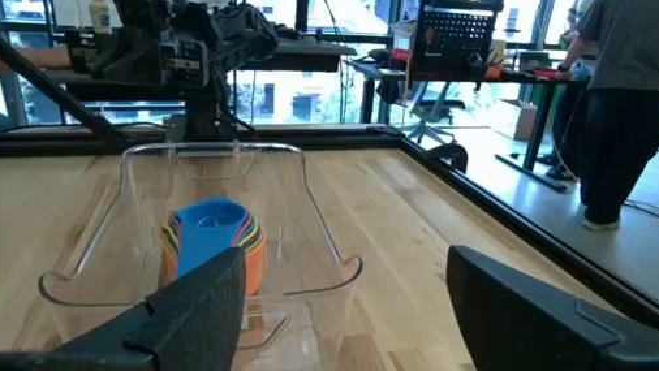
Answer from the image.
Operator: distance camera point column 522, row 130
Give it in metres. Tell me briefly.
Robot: The depth is 3.8 metres.
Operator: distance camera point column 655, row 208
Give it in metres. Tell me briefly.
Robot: The depth is 2.8 metres.
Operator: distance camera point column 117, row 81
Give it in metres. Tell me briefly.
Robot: The depth is 0.5 metres.
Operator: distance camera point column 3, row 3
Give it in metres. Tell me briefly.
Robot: The depth is 2.8 metres.
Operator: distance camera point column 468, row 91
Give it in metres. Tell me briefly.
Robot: The depth is 3.7 metres.
